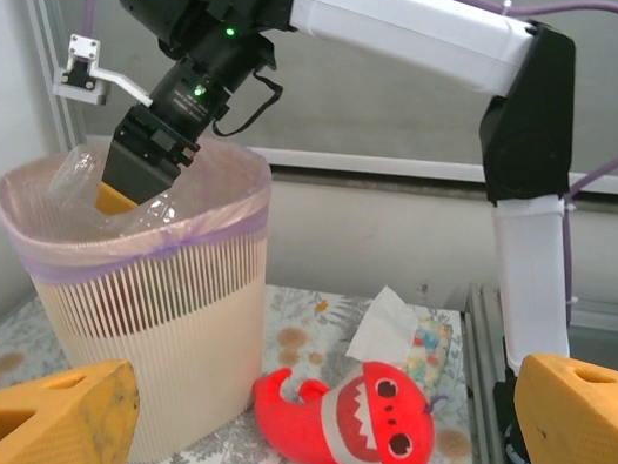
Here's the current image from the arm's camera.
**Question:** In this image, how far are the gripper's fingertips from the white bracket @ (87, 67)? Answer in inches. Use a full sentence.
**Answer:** From the end effector fingertips to the white bracket @ (87, 67) it is 14.7 in.

